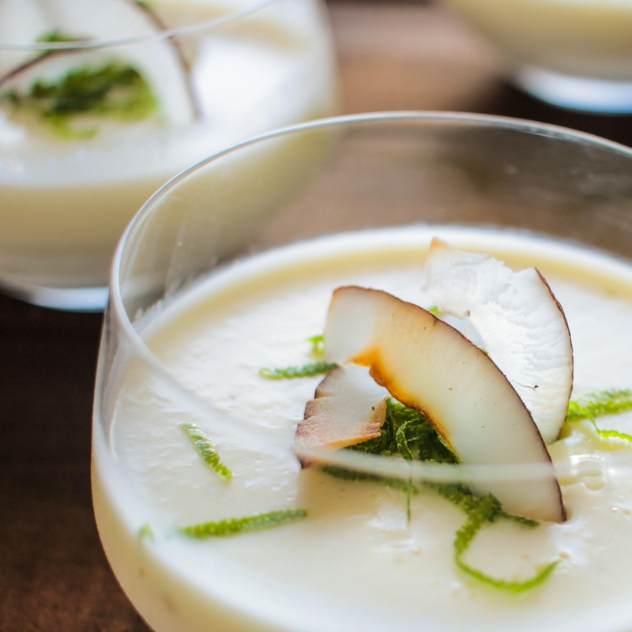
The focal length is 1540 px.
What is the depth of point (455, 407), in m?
0.177
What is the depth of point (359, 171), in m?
0.252
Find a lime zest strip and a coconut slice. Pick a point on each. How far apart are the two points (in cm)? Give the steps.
Lime zest strip: at (630, 404), depth ≈ 20.5 cm
Coconut slice: at (446, 390), depth ≈ 17.9 cm
Gap across the image ≈ 2.7 cm
Depth gap = 20.5 - 17.9 = 2.6 cm
Straight-line distance = √(gap across the image² + depth gap²) = √(2.7² + 2.6²) = 3.7 cm
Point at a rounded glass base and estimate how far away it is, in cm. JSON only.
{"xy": [600, 91], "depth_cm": 35.2}
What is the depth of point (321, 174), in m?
0.247
